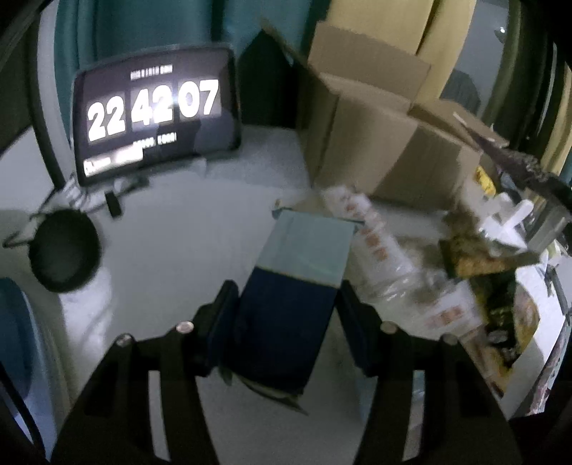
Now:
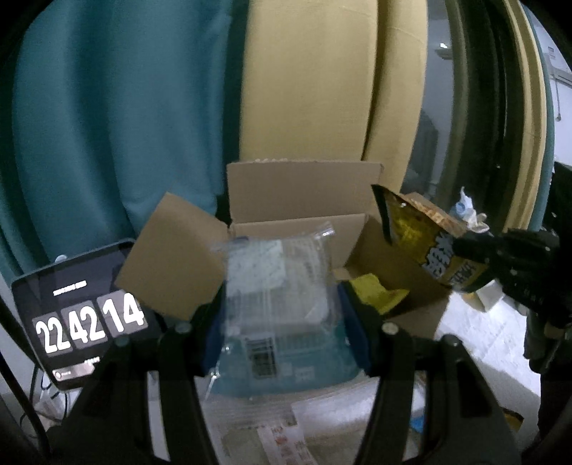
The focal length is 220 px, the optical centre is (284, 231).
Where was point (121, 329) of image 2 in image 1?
[193, 113]
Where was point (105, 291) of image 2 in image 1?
[190, 76]
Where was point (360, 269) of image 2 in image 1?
hidden
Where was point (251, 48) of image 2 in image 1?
out of view
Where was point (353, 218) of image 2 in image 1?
[401, 99]
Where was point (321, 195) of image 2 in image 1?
[381, 69]
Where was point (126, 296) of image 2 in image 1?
[210, 83]
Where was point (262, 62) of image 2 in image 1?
out of view
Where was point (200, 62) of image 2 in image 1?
out of view
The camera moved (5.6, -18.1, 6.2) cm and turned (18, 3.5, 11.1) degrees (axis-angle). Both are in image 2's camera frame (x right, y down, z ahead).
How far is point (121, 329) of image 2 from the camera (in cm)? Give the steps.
In image 1: (193, 113)
Lens distortion: too large to triangulate
Depth by eye ≈ 20.8 cm
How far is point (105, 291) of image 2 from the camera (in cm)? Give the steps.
In image 1: (190, 76)
Lens distortion: too large to triangulate
Depth by eye ≈ 20.4 cm
